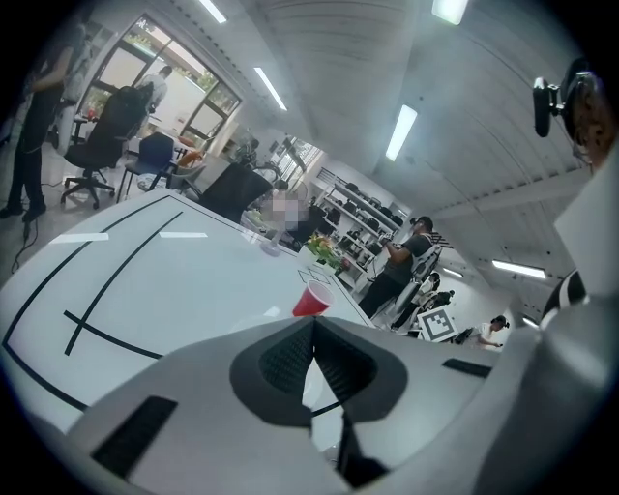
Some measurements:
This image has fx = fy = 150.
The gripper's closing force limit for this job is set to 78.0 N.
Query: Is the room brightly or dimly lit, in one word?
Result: Brightly
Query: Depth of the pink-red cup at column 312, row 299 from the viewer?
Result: 0.27 metres
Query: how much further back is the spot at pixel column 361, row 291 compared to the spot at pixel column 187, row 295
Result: 3.51 metres
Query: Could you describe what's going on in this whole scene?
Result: A gripper reaches over a large white table marked with black lines, in a bright workspace seen through a fisheye lens. Several people are standing or working around the room, with office chairs, shelves and large windows in the background. A red cup and some flowers are also in view.
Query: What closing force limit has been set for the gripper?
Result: The gripper's closing force limit is set to 78.0 N.
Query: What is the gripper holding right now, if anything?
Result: Nothing that can be seen.
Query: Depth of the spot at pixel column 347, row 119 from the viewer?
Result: 2.22 metres
